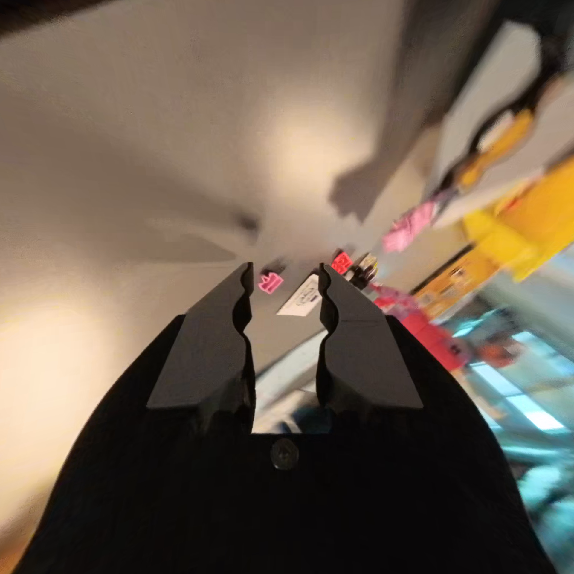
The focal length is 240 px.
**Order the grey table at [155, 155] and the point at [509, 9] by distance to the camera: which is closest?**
grey table at [155, 155]

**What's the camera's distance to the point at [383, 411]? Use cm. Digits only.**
6.2

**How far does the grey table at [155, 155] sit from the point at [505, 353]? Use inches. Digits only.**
182.5

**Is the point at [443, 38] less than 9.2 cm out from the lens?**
no

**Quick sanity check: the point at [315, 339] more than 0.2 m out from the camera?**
yes

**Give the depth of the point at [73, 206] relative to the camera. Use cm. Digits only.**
9.0

